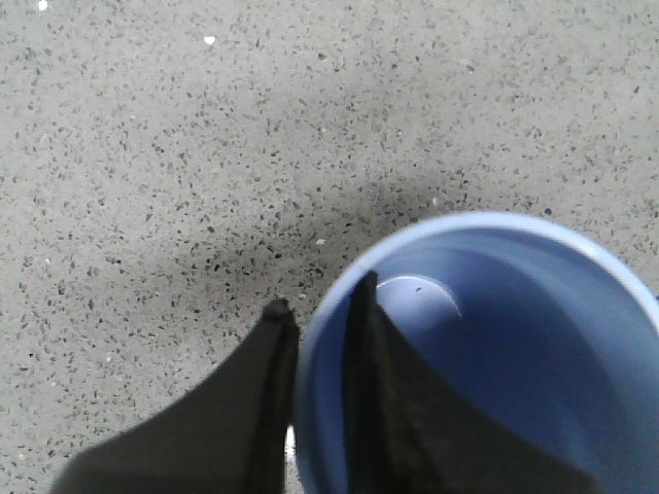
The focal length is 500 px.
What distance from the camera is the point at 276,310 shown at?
0.111 meters

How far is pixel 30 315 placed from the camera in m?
0.209

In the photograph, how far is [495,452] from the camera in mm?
66

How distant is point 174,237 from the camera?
8.34 inches

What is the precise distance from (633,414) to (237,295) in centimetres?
14.2

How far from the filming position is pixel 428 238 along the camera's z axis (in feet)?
0.416

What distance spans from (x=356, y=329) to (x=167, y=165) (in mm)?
137

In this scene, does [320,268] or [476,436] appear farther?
[320,268]

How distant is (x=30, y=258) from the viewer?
21.2cm

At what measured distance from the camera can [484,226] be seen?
11.7cm

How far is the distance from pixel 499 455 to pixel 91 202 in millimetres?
197

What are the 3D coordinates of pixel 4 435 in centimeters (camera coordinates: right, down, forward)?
(-13.0, 8.5, 20.3)

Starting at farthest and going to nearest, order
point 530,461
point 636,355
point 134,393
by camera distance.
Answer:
1. point 134,393
2. point 636,355
3. point 530,461

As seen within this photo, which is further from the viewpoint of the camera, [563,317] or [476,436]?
[563,317]

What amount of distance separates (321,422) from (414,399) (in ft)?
0.143

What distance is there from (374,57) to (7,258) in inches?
6.95

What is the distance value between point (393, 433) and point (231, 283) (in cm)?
14.3

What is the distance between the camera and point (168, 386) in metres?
0.204

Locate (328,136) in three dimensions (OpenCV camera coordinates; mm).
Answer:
(-1, -38, 216)

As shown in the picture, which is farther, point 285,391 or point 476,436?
point 285,391

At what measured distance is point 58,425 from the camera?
20.3cm

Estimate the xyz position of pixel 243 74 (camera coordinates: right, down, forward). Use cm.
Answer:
(-3.8, -6.5, 22.0)

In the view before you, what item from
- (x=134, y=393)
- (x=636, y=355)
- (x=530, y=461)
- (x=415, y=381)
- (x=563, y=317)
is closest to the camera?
(x=530, y=461)
